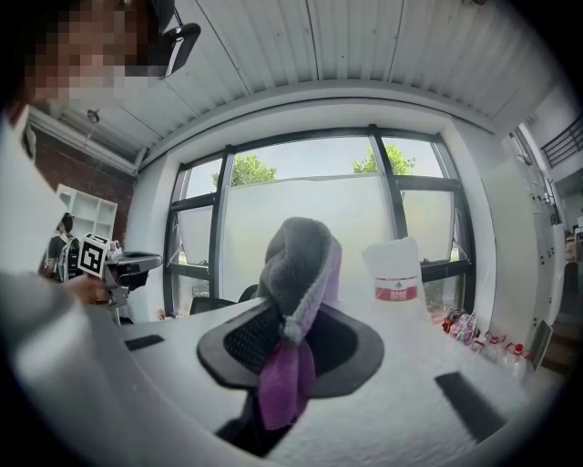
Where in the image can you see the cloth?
[296,265]

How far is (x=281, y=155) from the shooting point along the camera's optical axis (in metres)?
1.427

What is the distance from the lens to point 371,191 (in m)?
1.137

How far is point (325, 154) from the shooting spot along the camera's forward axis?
4.338ft

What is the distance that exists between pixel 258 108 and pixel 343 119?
0.883 m

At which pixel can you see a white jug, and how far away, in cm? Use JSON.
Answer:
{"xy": [397, 269], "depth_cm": 49.6}

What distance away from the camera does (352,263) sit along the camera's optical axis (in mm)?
1094

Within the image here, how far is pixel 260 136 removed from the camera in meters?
1.392

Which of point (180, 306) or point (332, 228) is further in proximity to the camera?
point (180, 306)

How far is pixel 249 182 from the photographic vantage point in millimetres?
1451

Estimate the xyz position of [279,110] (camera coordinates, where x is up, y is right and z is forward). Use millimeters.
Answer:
(1157, -133, 1092)

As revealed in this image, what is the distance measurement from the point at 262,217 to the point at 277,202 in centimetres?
20.0

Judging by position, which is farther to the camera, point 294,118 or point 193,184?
point 193,184

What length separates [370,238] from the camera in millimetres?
1088

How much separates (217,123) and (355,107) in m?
1.482

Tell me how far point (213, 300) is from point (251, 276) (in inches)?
17.16

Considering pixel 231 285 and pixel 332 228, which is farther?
pixel 231 285

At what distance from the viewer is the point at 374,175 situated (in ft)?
3.744

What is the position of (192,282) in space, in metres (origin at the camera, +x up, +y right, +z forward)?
(-0.696, -1.326, 1.523)
